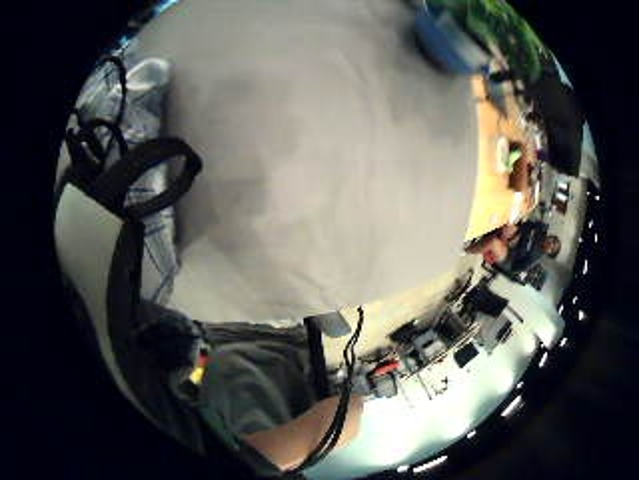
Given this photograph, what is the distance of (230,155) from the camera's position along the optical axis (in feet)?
0.474

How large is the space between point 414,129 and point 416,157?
38mm

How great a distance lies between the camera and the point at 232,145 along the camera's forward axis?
0.141 meters

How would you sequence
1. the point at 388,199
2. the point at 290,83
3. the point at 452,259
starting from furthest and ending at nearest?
the point at 452,259 → the point at 388,199 → the point at 290,83

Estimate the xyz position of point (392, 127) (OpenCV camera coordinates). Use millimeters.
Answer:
(87, -114, 164)

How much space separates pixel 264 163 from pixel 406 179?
0.589 feet

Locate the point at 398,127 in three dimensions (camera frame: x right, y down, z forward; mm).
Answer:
(96, -116, 164)

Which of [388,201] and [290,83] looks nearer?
[290,83]

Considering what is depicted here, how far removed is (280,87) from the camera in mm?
129

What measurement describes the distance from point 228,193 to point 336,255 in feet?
0.518

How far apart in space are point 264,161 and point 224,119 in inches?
2.65

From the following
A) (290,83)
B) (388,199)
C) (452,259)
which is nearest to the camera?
(290,83)

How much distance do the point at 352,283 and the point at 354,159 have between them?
183mm

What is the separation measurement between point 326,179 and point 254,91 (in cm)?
12.8

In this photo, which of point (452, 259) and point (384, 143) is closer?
point (384, 143)

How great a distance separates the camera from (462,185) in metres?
0.211

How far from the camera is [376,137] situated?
0.542 ft

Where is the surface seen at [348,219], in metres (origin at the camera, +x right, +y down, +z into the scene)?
(0.033, 0.000, 0.194)

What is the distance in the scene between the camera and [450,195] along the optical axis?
212 millimetres

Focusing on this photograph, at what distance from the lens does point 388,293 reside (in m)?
0.260

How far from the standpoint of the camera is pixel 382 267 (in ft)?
0.764

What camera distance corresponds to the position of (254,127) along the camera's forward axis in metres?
0.140

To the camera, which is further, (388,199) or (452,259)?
(452,259)
